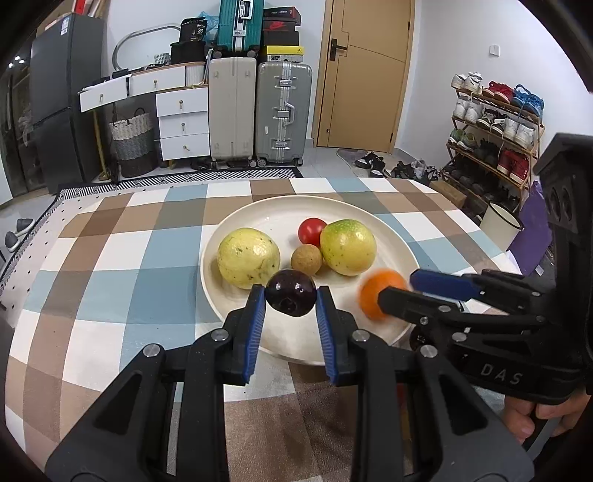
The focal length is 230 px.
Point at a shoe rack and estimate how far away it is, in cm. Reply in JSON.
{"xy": [456, 149], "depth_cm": 146.1}
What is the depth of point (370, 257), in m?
0.222
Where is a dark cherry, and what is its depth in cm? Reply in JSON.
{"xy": [291, 293], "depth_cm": 11.7}
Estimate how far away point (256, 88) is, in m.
1.474
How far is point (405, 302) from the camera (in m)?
0.147
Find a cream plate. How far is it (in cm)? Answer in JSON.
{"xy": [291, 339], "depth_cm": 18.4}
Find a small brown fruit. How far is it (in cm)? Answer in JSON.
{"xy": [305, 260], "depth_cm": 22.5}
